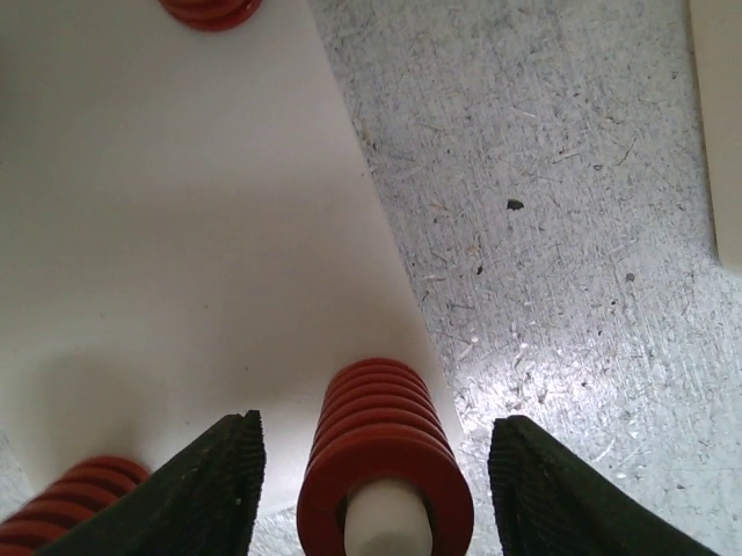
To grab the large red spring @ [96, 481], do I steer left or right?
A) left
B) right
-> A)
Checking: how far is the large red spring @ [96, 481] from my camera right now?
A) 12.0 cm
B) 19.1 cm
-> A)
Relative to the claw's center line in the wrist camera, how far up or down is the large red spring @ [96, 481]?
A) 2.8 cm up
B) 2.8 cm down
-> B)
